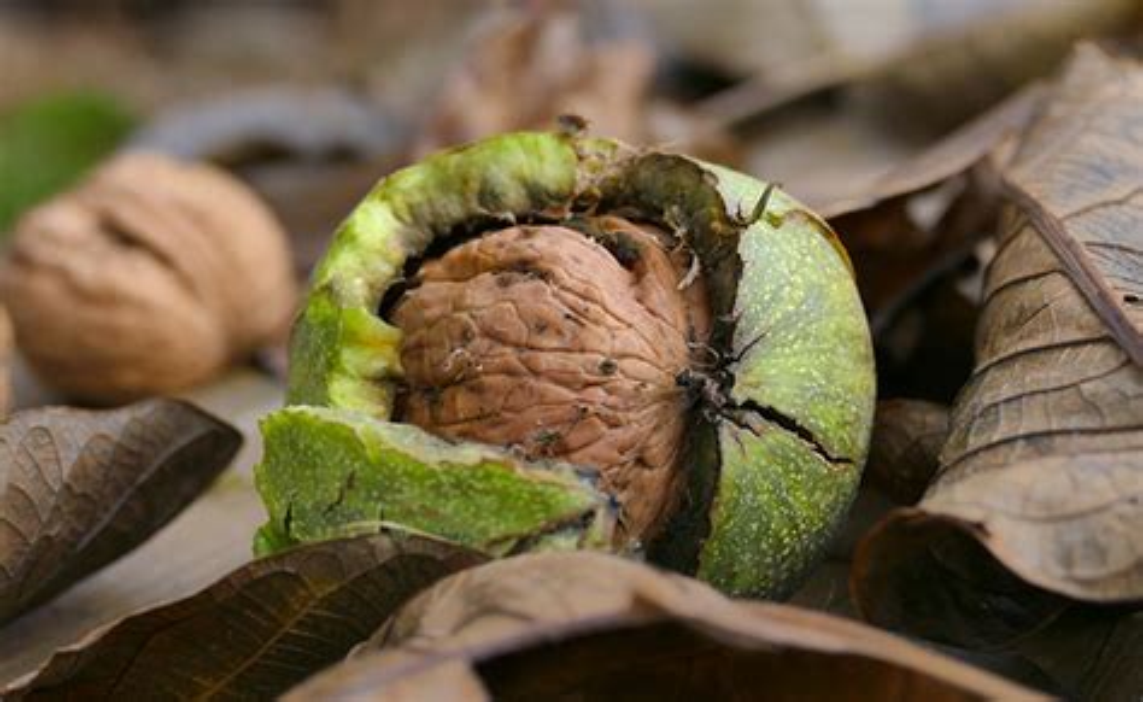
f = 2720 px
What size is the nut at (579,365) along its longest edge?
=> 2.0 in
